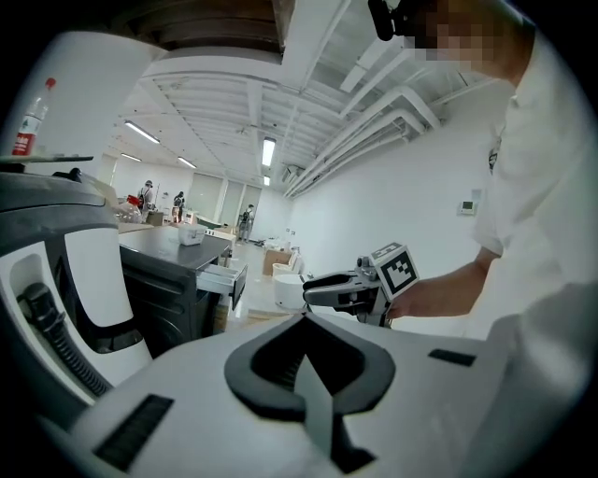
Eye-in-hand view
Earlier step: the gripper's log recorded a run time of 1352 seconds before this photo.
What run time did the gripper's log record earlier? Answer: The log recorded a run time of 1352 seconds.
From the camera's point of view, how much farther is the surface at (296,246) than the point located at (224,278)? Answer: 11.1 feet
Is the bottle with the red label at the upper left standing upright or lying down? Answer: Standing upright
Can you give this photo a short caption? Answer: Person holding a marker-tagged gripper in a white workshop
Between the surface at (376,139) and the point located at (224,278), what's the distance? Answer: 6.5 feet
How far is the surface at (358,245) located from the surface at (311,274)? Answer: 4.2 feet
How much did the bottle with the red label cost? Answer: Can't tell from the photo
